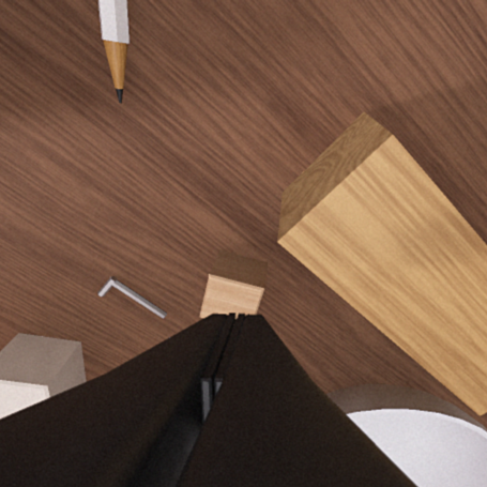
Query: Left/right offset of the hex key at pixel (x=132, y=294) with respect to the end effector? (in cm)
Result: left 6.9
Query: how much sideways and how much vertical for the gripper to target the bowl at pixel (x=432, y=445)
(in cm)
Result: right 11.3, down 13.7
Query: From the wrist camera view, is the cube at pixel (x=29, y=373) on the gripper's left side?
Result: yes
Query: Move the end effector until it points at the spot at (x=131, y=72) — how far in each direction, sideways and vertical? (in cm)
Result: left 4.8, up 8.5
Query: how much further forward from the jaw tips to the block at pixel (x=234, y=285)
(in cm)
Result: 5.5
